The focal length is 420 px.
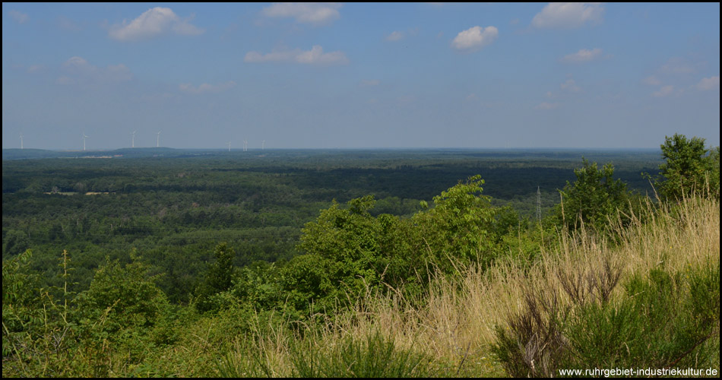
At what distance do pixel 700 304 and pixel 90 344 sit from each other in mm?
5843

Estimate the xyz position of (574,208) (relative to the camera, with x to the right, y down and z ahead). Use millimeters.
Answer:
(15960, 1389, 31641)

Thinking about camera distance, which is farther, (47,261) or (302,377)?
(47,261)

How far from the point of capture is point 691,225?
495cm

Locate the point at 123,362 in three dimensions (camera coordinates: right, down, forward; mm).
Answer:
(-2557, 1853, 4566)

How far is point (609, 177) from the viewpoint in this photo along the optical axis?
3572cm

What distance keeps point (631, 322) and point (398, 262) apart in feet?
50.0

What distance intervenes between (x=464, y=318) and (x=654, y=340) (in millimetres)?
1794

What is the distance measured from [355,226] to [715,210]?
624 inches

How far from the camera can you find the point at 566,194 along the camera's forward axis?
3434 cm

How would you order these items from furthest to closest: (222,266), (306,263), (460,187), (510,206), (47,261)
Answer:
1. (47,261)
2. (222,266)
3. (510,206)
4. (460,187)
5. (306,263)

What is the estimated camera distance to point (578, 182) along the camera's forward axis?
3675 cm

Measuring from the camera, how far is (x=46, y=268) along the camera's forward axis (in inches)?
2827

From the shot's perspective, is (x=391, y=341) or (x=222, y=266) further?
(x=222, y=266)

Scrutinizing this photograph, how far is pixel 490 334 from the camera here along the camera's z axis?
12.3 ft

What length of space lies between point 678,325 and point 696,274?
64 centimetres

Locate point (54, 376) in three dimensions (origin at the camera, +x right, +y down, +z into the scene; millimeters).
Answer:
(-2456, 1494, 3396)

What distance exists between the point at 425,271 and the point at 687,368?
16297 mm

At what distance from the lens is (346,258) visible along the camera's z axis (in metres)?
18.8

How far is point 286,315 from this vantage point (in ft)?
45.3

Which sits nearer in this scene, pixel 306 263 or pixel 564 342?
pixel 564 342

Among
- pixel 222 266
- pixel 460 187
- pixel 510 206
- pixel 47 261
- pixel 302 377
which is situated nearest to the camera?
pixel 302 377

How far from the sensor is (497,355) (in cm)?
319
